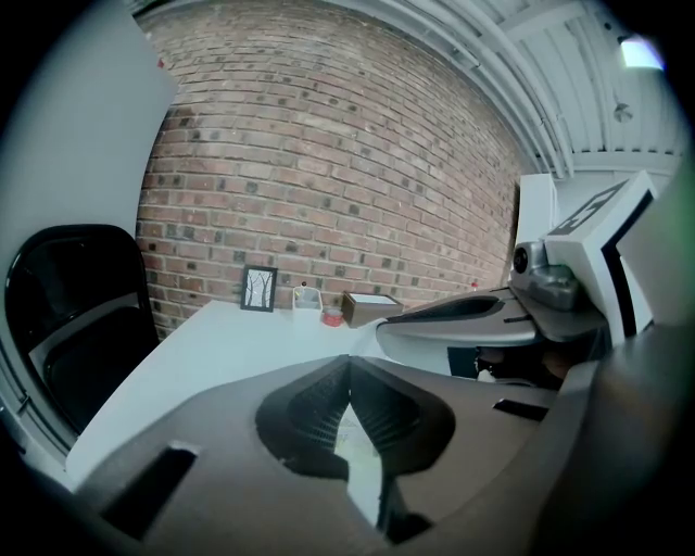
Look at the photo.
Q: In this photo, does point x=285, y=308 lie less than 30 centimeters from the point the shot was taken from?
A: no
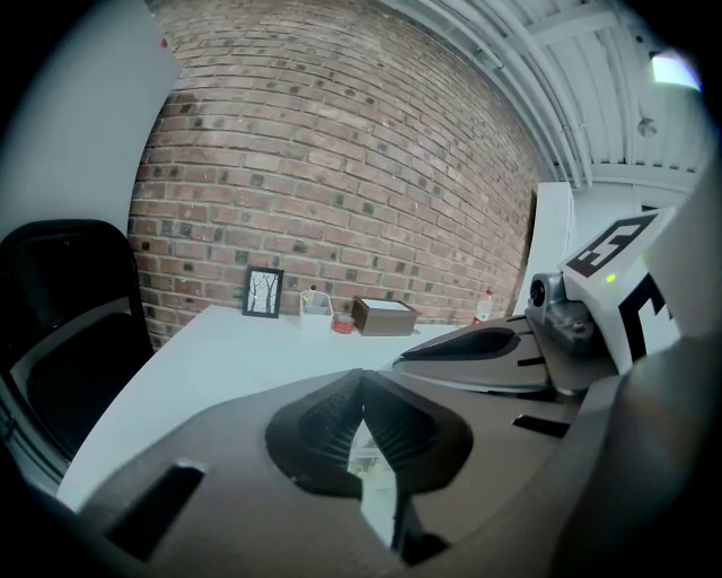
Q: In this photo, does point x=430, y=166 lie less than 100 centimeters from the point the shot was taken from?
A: yes
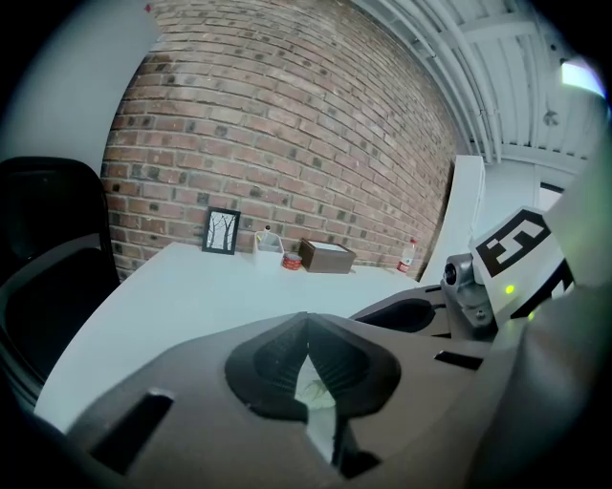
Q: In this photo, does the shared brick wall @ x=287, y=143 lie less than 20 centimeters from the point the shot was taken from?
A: no
